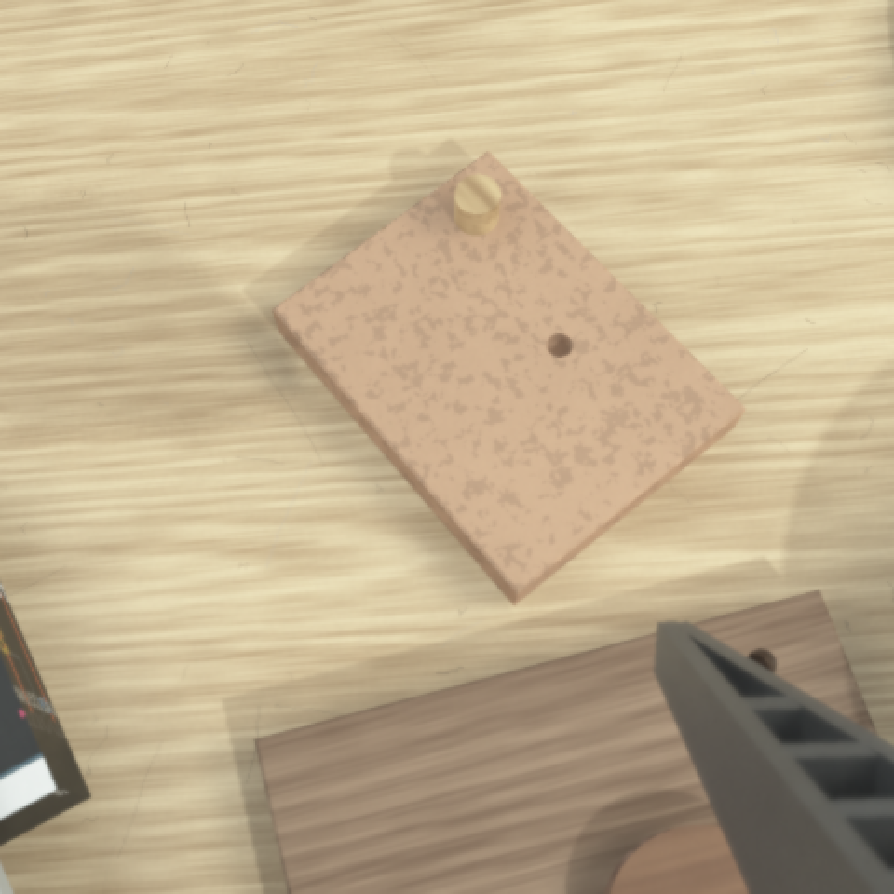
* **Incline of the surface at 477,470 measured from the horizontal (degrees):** 0
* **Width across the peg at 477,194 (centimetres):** 0.8
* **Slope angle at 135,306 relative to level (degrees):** 0
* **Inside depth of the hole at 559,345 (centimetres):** 0.3
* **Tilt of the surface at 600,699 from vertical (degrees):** 90
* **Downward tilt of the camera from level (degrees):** 70
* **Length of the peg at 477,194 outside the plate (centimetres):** 0.7
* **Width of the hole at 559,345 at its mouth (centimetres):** 0.4
